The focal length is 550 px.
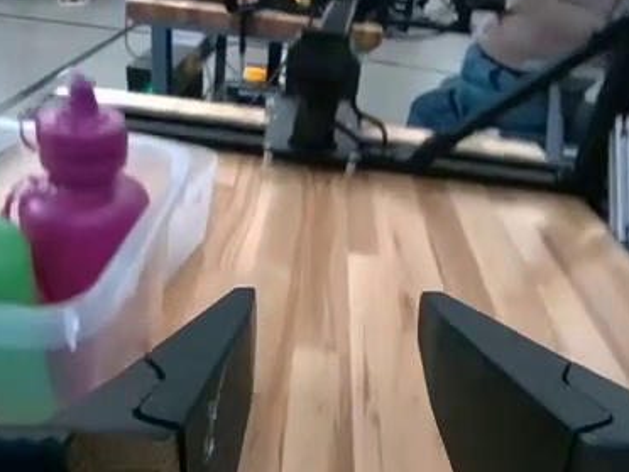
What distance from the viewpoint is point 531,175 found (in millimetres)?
740

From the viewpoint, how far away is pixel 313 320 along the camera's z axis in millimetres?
453

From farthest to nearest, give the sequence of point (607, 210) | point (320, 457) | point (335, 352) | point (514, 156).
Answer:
point (514, 156) → point (607, 210) → point (335, 352) → point (320, 457)

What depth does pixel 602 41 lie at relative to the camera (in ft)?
2.084

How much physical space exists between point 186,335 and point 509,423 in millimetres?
47

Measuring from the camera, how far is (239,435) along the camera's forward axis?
8.8 centimetres

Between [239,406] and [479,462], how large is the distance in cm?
3.7

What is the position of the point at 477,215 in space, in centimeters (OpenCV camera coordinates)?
(19.1, -2.4, 65.2)

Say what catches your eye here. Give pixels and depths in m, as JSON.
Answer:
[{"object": "table", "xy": [465, 274], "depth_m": 0.540}]

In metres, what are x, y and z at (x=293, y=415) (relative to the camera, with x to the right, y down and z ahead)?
(-0.015, 0.119, 0.366)

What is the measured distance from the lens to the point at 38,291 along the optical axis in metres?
0.291

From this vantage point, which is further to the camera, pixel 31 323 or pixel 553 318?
pixel 553 318

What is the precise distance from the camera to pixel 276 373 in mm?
397

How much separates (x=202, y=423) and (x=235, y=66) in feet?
9.561

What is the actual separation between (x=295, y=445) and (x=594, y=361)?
263 mm

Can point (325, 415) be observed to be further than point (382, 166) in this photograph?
No

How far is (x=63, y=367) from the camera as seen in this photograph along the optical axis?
223mm

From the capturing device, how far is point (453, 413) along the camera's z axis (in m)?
0.090
